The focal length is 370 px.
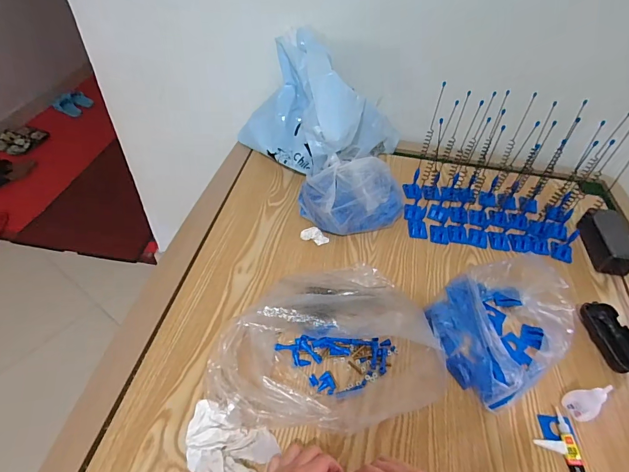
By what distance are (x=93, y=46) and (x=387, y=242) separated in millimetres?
962

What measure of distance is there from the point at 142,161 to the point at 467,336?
1.147m

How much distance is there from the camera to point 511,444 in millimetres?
465

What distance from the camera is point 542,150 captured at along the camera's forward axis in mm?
718

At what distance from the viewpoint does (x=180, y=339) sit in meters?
0.533

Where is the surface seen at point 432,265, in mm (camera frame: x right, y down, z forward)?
(213, 54, 661)

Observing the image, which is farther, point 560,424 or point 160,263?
point 160,263

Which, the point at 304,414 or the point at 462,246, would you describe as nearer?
the point at 304,414

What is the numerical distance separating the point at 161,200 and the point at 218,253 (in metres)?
0.788

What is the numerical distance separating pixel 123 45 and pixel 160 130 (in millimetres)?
259

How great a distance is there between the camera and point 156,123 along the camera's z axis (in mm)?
1190

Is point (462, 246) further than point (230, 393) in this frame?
Yes

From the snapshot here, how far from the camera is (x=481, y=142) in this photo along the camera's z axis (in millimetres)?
728

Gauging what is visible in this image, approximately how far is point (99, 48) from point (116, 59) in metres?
0.046

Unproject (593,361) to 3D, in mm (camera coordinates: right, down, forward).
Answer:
(420, 189, 550)

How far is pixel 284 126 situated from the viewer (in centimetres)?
82.9

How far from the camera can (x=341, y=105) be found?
678mm

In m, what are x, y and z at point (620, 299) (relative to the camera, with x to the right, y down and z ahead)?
(0.525, 0.110, 0.627)

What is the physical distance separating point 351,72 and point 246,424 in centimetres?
99.9

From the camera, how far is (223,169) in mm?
841

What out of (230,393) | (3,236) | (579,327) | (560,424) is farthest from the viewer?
(3,236)

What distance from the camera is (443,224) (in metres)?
0.710

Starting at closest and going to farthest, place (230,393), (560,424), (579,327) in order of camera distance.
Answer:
(230,393)
(560,424)
(579,327)
